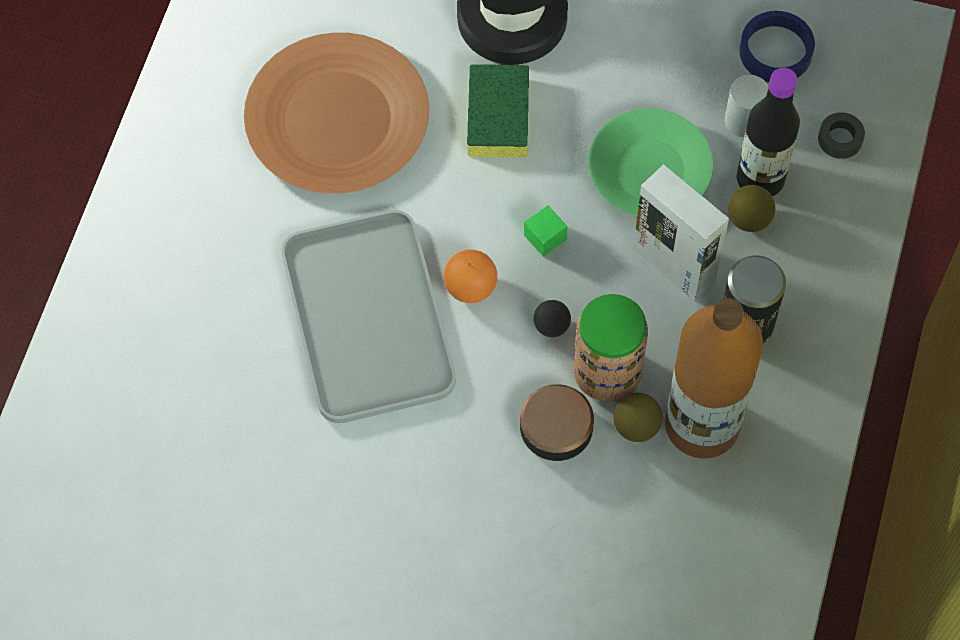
Find the distance between the bottle at (713,379) and the ball at (638,417).
1) 1.2 feet
2) 0.6 feet
3) 0.2 feet
4) 0.3 feet
Answer: 2
Work out how far the bottle at (713,379) is from the camera's viewpoint.
1) 7.2 feet
2) 11.1 feet
3) 17.0 feet
4) 26.2 feet
Answer: 1
Need depth of the ball at (638,417) from the camera.
1) 7.8 feet
2) 4.9 feet
3) 2.0 feet
4) 3.1 feet
Answer: 1
what is distance of the spot at (262,163) to the camera
1) 12.8 feet
2) 8.3 feet
Answer: 2
